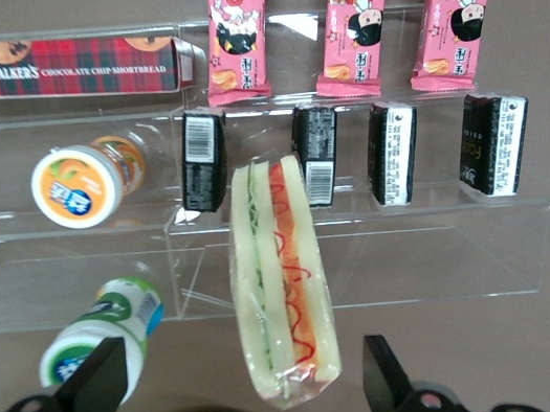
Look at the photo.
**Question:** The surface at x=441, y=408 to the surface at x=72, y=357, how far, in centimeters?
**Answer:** 21.3 centimeters

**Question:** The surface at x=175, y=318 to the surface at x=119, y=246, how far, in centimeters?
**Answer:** 17.5 centimeters

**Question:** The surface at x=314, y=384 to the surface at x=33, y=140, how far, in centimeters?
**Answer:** 37.5 centimeters

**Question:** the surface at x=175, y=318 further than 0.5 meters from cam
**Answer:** no

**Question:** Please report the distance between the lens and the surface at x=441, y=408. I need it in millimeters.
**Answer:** 93 millimeters

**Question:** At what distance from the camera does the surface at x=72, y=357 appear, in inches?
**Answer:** 9.2 inches

